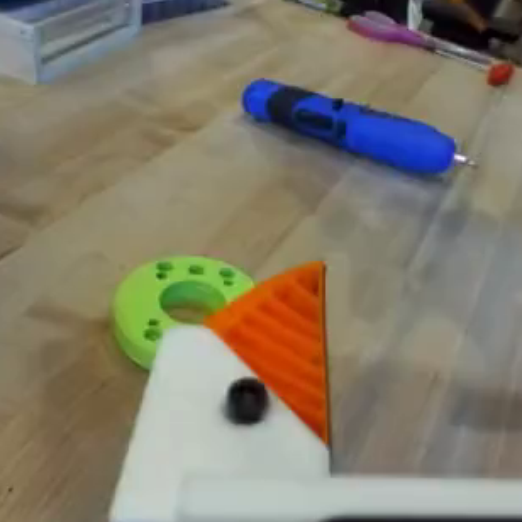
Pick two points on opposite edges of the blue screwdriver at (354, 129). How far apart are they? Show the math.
Physical size ≈ 4.5 cm
Opposite edges: (347, 151), (362, 105)
Size in pixels = √((362 − 347)² + (151 − 105)²) = 48 px
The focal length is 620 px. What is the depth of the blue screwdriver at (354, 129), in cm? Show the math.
Distance from the camera = focal length × physical size / size in pixels = 620 × 4.5 / 48 = 58.1 cm
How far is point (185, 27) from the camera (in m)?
0.750
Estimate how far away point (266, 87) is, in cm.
58.4
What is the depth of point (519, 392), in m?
0.391
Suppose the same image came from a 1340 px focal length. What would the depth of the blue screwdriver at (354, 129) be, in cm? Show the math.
Distance from the camera = focal length × physical size / size in pixels = 1340 × 4.5 / 48 = 125.6 cm
